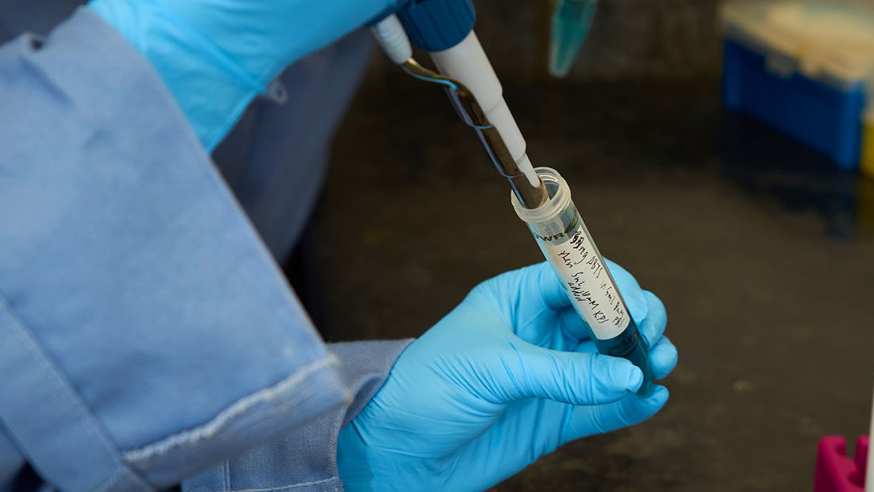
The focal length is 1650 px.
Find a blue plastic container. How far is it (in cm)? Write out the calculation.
Location: (794, 103)
Edges: (721, 62), (861, 139)
Apparent size = sqrt((861 - 721)**2 + (139 - 62)**2) = 160 px
Physical size ~ 9.6 cm
Depth = focal length * physical size / apparent size = 1650 * 9.6 / 160 = 99.0 cm
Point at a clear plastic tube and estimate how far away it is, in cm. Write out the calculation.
Location: (584, 273)
Edges: (539, 168), (650, 391)
Apparent size = sqrt((650 - 539)**2 + (391 - 168)**2) = 249 px
Physical size ~ 8.0 cm
Depth = focal length * physical size / apparent size = 1650 * 8.0 / 249 = 53.0 cm
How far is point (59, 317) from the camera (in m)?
0.433
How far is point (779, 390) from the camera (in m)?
0.718
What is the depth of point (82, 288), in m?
0.434
